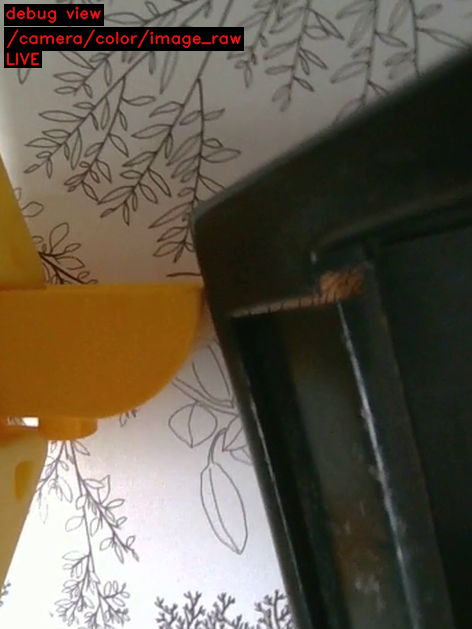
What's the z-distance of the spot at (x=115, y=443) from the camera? ~0.107 m
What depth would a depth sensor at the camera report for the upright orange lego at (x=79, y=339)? ~0.074 m
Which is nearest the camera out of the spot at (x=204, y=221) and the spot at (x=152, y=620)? the spot at (x=204, y=221)
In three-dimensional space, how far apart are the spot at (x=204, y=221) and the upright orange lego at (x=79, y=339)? ~0.025 m
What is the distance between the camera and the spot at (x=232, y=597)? ~0.107 m
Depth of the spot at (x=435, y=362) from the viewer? ~0.098 m
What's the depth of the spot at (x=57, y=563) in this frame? ~0.111 m
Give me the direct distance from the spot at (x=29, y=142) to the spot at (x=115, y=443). ~0.063 m
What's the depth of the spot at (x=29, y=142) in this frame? ~0.103 m
